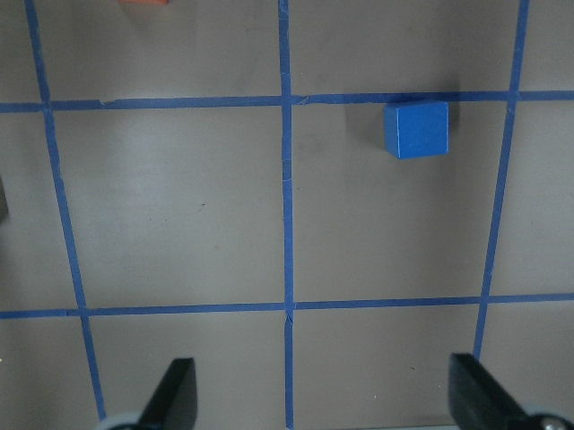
**If I'm looking through this camera, how far away is point (x=539, y=27)? Reply in plain English.**
Point (x=539, y=27) lies at roughly 16.3 inches from the camera.

**Checking: how far is point (x=249, y=384) from my camera right now? Reply in plain English.**
The distance from the camera to point (x=249, y=384) is 21.0 inches.

**depth of point (x=237, y=168)
Reply in plain English.**
The estimated depth of point (x=237, y=168) from the camera is 17.7 inches.

